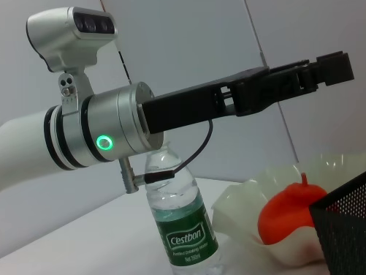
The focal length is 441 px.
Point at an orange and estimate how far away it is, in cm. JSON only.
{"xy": [291, 208], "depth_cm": 47.5}
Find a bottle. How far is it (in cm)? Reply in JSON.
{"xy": [183, 223], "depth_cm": 48.2}
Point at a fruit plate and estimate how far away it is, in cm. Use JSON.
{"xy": [255, 198], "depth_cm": 58.7}
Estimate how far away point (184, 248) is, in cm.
48.5
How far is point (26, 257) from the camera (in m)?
0.779
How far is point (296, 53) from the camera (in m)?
0.586
